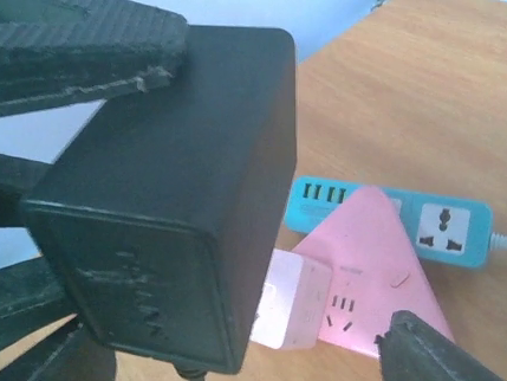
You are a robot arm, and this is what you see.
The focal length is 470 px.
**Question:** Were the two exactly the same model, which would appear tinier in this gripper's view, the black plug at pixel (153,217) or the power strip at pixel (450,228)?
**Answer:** the power strip

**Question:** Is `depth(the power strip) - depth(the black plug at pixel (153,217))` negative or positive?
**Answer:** positive

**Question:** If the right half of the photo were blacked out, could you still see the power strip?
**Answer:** no

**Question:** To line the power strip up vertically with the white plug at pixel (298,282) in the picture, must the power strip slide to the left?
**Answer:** yes

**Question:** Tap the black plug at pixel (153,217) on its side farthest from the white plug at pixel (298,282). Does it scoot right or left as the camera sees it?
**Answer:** right

